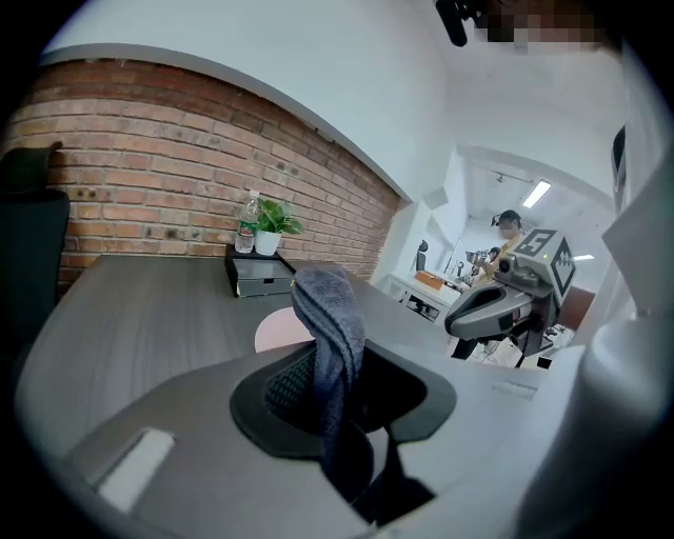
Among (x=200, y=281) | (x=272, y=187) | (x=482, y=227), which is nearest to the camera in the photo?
(x=200, y=281)

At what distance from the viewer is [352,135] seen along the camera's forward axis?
61.1 centimetres

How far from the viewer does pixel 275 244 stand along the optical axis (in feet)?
1.97

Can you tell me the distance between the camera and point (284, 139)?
56.0 centimetres

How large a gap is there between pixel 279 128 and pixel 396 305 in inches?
37.72

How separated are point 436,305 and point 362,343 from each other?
122.3 cm

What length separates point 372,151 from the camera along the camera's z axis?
730mm

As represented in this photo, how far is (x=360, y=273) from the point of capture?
1.41 m

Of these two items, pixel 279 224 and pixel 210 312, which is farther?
pixel 279 224

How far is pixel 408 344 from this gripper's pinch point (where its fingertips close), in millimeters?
461

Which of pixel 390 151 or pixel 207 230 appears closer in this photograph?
pixel 207 230

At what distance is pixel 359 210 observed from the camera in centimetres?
106.8

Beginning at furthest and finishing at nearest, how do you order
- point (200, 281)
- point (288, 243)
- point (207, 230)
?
point (288, 243)
point (207, 230)
point (200, 281)

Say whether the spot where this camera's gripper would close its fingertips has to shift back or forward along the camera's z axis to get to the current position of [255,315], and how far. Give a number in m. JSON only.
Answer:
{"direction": "forward", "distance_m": 0.270}

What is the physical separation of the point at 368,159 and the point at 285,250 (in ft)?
2.20

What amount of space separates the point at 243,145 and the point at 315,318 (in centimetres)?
71.4

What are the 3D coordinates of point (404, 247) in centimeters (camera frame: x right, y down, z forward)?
(61.9, -16.1, 140.4)

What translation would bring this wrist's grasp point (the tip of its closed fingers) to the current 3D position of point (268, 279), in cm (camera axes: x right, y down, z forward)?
(-22.4, -0.9, 35.4)

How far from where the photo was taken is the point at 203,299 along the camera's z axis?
345 millimetres

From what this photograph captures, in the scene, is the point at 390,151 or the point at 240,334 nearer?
the point at 240,334

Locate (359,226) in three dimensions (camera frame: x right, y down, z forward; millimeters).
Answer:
(158, -284, 1145)

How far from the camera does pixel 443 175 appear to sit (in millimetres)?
1093

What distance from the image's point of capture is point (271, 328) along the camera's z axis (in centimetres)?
32.4

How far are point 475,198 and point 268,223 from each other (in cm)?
505.0

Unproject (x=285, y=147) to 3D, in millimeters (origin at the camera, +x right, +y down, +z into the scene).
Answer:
(-228, -513, 581)

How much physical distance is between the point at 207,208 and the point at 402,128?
117.7 cm

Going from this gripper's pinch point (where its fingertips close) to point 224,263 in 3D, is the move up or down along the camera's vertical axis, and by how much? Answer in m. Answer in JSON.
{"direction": "up", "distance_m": 0.059}
